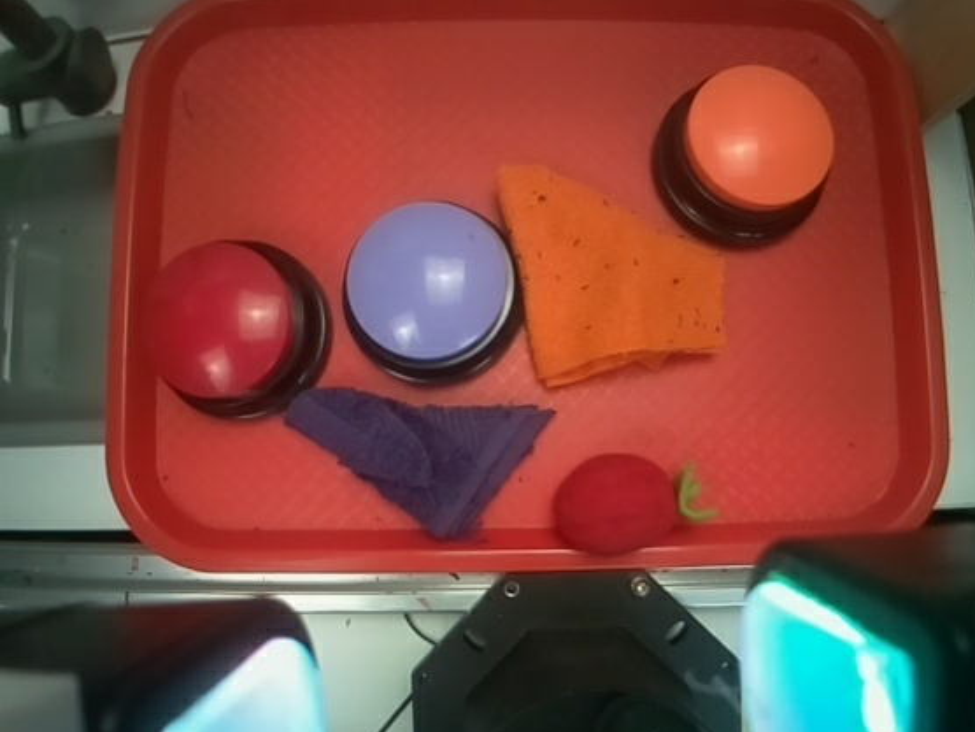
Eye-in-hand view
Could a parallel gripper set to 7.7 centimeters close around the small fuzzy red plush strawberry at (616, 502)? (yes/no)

yes

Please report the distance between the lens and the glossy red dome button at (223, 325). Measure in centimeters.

That's 24.8 centimeters.

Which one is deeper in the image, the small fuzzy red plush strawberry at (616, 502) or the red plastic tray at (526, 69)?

The farther one is the red plastic tray.

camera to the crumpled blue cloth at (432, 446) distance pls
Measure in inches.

The crumpled blue cloth at (432, 446) sits about 10.6 inches away.

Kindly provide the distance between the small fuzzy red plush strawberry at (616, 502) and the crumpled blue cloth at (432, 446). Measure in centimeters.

Straight line: 8.8 centimeters.

